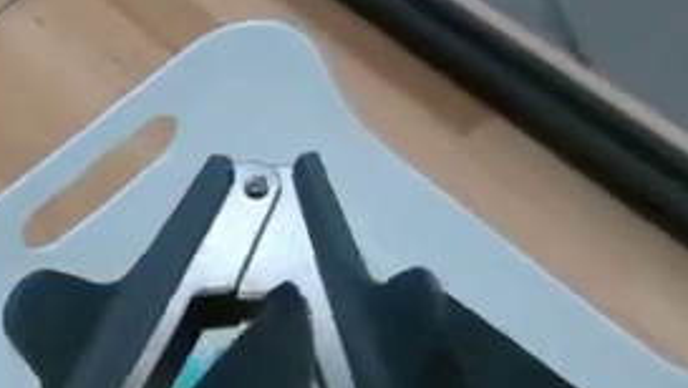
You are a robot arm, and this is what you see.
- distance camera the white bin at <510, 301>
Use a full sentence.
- The white bin at <510, 301> is at a depth of 0.232 m.
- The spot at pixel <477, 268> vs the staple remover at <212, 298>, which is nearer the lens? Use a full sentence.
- Comparing the spot at pixel <477, 268> with the staple remover at <212, 298>, the nearer to the camera is the staple remover at <212, 298>.
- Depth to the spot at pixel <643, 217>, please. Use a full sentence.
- In camera coordinates, the spot at pixel <643, 217> has a depth of 0.294 m.
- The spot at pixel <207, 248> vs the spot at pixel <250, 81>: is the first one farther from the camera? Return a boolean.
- False
